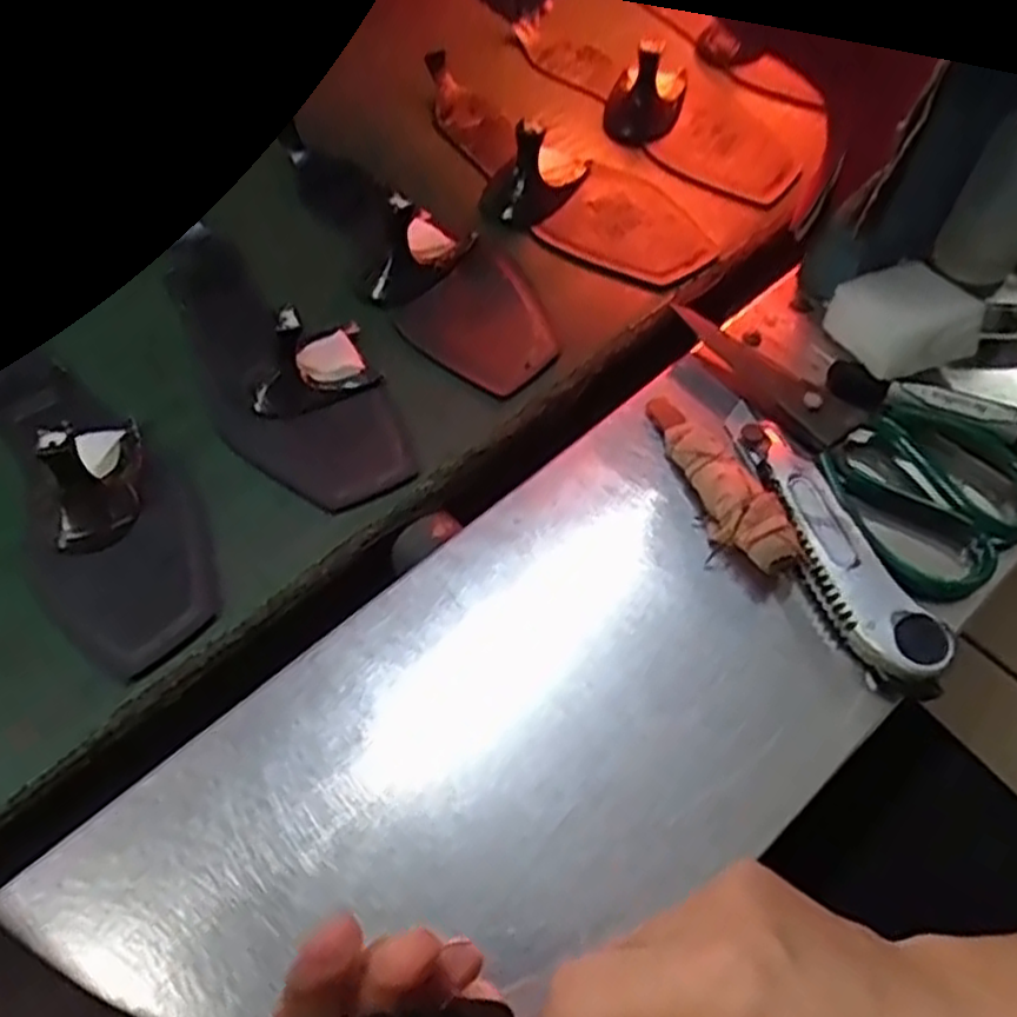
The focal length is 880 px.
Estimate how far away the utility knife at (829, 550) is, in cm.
42.1
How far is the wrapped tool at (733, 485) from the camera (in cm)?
43.6
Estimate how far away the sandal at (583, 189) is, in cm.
58.3
